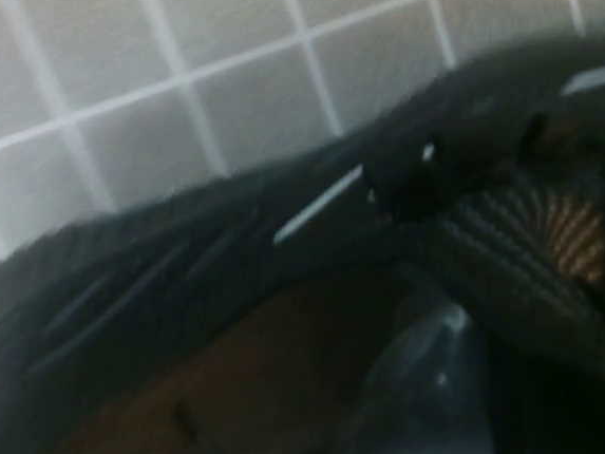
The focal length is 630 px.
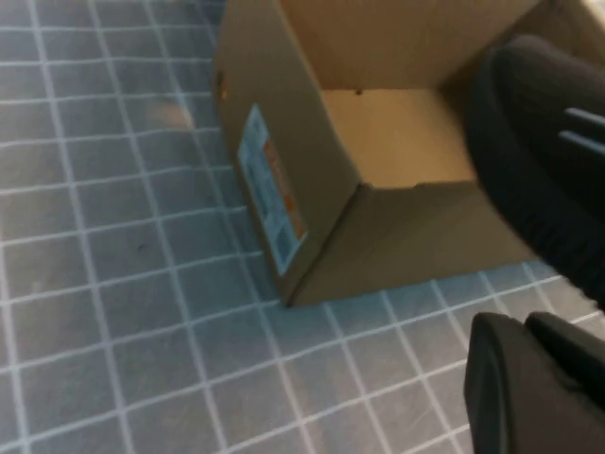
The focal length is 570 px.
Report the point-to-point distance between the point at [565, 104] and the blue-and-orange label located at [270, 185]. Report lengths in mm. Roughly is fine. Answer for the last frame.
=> around 198 millimeters
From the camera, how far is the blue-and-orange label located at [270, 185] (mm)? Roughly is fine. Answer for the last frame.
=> around 384 millimeters
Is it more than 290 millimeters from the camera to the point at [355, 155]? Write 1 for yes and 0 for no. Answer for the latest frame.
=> 1
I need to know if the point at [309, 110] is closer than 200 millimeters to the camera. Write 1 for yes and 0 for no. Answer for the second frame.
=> 0
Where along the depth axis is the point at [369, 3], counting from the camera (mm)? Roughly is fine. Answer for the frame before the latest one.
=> around 194 millimeters
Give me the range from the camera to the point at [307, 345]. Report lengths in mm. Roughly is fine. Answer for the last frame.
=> around 378 millimeters
